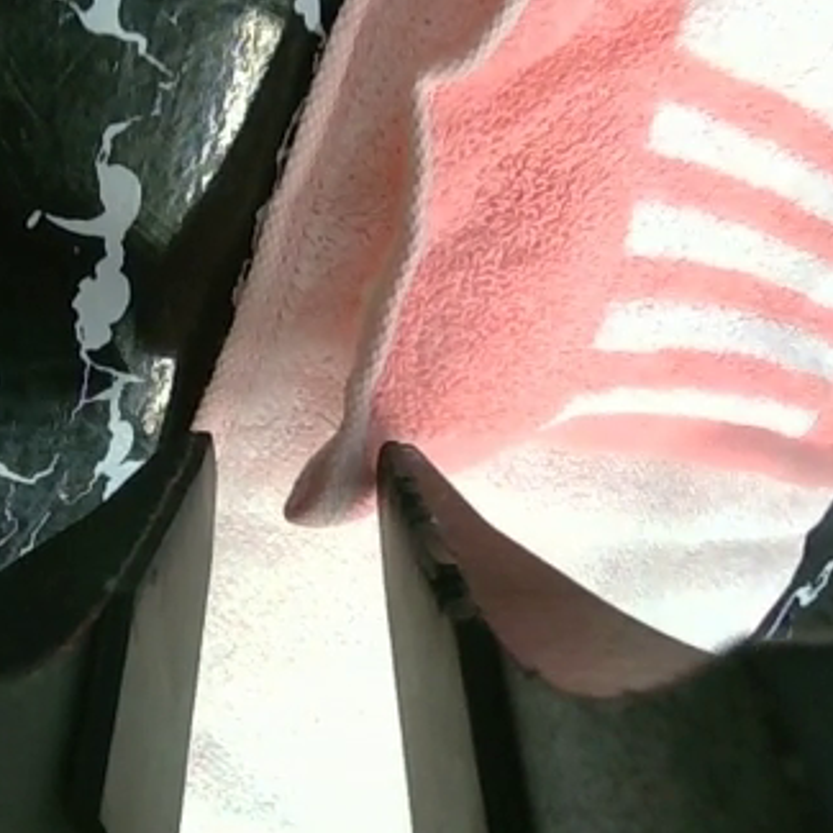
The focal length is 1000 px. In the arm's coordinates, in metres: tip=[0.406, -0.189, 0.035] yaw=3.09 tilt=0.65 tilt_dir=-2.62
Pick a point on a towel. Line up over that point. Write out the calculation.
Towel: at (724, 70)
Going straight down, the gripper lands at: (232, 403)
Error right in the picture ≈ 0.098 m
Error up in the picture ≈ 0.044 m
Picture right, in the arm's axes = (cos(yaw), sin(yaw)) = (cos(3.09), sin(3.09)) = (-0.999, 0.052)
Picture up, in the arm's axes = (-sin(yaw), cos(yaw)) = (-0.052, -0.999)
Move = error right × picture right + error up × picture up = 0.098 × (-0.999, 0.052) + 0.044 × (-0.052, -0.999) = (-0.100, -0.039) m
Target = tip + move = (0.406, -0.189) + (-0.100, -0.039) = (0.306, -0.228) m
Distance to move = √((-0.100)² + (-0.039)²) = 0.107 m
Lined up before moving (within 0.02 m)? 0.107 ≥ 0.02, so no
